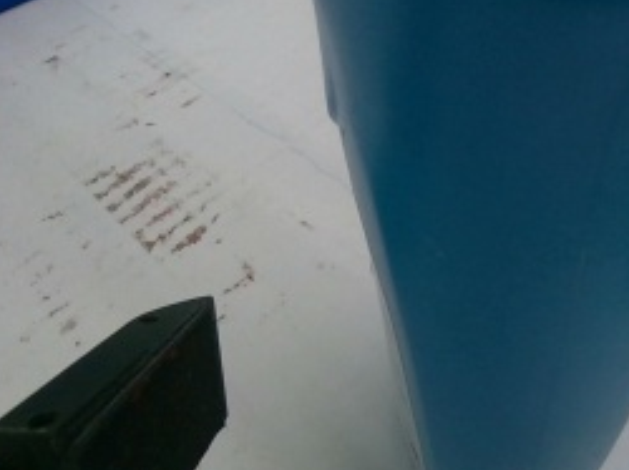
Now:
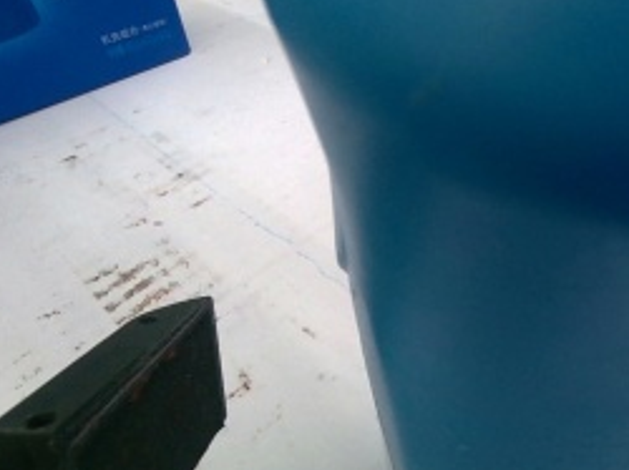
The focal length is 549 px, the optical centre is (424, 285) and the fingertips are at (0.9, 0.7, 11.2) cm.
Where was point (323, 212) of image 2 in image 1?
[315, 108]
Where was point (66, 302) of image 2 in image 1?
[68, 204]
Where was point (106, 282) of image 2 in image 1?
[105, 184]
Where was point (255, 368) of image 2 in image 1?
[257, 259]
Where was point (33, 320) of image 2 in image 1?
[38, 222]
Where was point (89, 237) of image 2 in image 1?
[82, 140]
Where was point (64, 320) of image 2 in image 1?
[68, 221]
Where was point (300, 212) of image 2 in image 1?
[292, 109]
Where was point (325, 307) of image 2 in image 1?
[322, 202]
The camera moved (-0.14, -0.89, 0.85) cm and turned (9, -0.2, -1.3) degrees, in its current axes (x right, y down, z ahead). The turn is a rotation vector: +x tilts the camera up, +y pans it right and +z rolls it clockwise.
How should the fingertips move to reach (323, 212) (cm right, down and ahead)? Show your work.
Match in image 1: (315, 108)
Lens distortion: small
Without the rotation = (315, 108) rotated by (-9, 0.2, 1.3) degrees = (324, 197)
Disparity in y = 197 − 212 = -15 px
Pixels from centre = 197 − 285 = -88 px
Depth = (focal length × move down − pixels from centre × move ahead) / disparity = (549 × (-0.89) − (-88) × 0.85) / (-15) = (-488.61 − (-74.8)) / (-15) = -413.81 / (-15) = 27.6 cm
Right of the camera = (x − centre x) × depth / focal length = (323 − 424) × 27.6 / 549 = -5.1 cm
Down from the camera = (y − centre y) × depth / focal length = (212 − 285) × 27.6 / 549 = -3.7 cm
From the fingertips = (right, down, depth) − fingertips = (-5.1, -3.7, 27.6) − (0.9, 0.7, 11.2) = (-6.0, -4.4, 16.4) cm
Would the fingertips close on that exact spot? no
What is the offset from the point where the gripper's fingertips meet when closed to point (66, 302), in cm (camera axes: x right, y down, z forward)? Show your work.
Match in image 1: (68, 204)
Lens distortion: small, but the parallax is too slight for a reliable depth
Estimated depth ≈ 23.5 cm
Right of the camera ≈ -15.5 cm
Down from the camera ≈ 0.8 cm
From the fingertips = (right, down, depth) − fingertips = (-15.5, 0.8, 23.5) − (0.9, 0.7, 11.2) = (-16.4, 0.1, 12.3) cm
Would the fingertips close on that exact spot? no
